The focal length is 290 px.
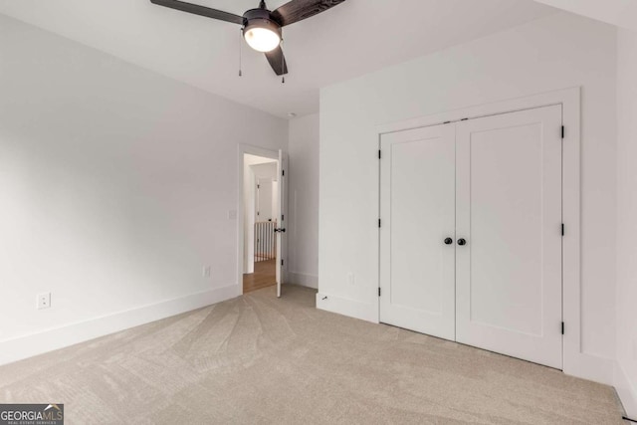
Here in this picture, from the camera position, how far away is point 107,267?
2.93 meters

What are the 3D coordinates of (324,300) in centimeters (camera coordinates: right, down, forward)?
(8, 111, 365)

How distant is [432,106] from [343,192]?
1.32m

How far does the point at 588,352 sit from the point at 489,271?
826 mm

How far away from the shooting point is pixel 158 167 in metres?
3.33

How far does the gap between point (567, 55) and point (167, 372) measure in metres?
3.91

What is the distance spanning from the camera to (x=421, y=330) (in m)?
2.93

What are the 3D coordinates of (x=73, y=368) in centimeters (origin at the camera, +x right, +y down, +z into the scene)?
(-191, 122, 225)

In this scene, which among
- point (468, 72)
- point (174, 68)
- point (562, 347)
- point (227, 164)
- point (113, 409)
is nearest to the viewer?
point (113, 409)

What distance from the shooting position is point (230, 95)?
3.90 m

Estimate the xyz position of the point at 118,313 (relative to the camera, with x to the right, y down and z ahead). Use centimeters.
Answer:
(-207, 104, 299)

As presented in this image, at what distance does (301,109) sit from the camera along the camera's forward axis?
4457mm

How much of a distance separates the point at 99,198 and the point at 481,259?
370cm

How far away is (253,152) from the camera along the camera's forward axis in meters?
4.42

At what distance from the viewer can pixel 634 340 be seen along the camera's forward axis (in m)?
1.73

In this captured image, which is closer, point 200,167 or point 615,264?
point 615,264

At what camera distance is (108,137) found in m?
2.94

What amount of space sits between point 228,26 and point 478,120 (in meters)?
2.33

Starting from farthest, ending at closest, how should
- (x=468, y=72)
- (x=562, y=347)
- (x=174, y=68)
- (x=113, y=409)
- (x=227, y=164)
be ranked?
1. (x=227, y=164)
2. (x=174, y=68)
3. (x=468, y=72)
4. (x=562, y=347)
5. (x=113, y=409)

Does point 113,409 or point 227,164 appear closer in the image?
point 113,409

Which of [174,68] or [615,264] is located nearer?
[615,264]

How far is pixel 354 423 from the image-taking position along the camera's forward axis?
169 cm

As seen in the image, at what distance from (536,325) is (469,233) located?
88 cm
